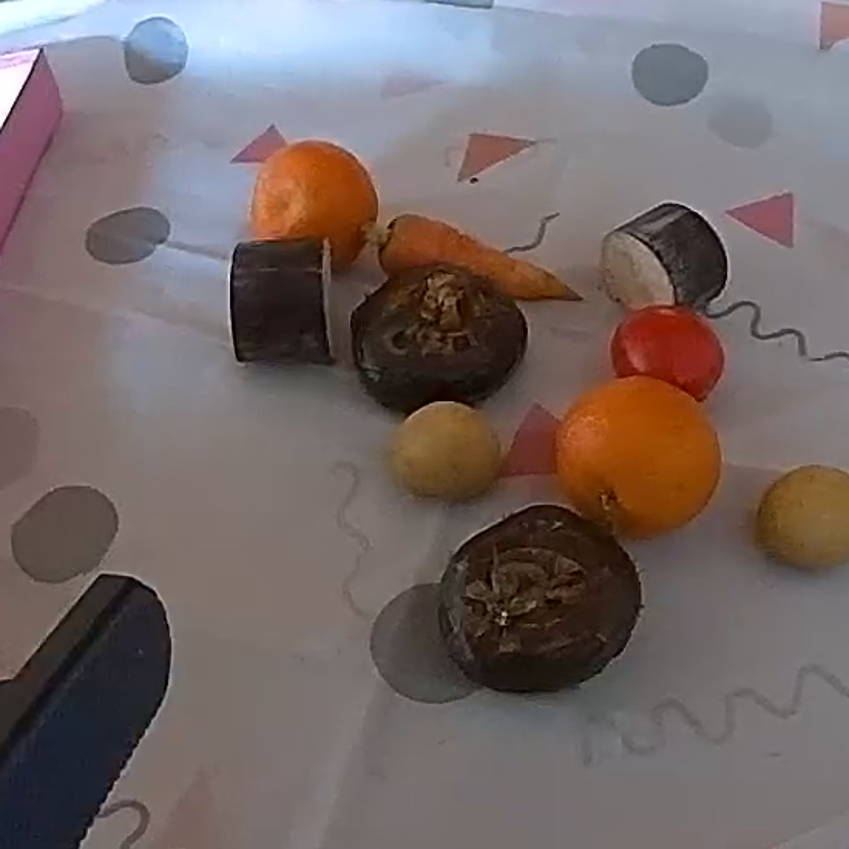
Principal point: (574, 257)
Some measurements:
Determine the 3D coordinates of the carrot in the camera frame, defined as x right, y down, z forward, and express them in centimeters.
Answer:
(-4.3, -1.6, 27.7)
